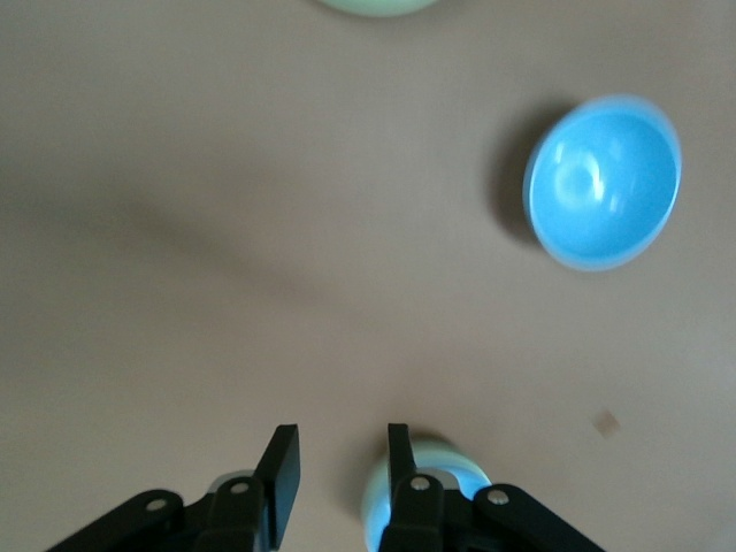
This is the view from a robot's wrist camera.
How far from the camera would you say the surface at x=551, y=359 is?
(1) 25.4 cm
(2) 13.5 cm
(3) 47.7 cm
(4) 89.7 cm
3
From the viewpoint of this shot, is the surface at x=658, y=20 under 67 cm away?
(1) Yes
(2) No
1
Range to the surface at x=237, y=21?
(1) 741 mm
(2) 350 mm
2
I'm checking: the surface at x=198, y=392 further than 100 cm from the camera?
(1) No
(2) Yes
1
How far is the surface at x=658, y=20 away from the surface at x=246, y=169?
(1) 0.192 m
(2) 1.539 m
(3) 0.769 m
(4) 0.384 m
4
